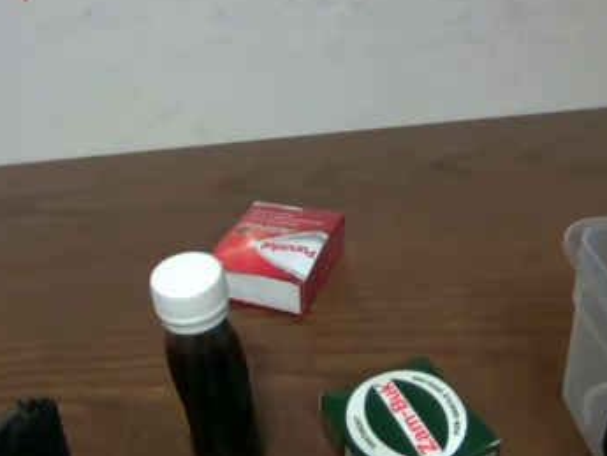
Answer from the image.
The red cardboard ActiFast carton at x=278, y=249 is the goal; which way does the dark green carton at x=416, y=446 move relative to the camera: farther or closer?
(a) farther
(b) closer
a

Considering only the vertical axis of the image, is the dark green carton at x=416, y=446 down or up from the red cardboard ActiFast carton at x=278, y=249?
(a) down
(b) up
a

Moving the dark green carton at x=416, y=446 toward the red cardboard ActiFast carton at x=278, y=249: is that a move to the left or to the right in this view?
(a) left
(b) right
a

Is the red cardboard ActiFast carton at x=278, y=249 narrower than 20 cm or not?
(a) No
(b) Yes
b

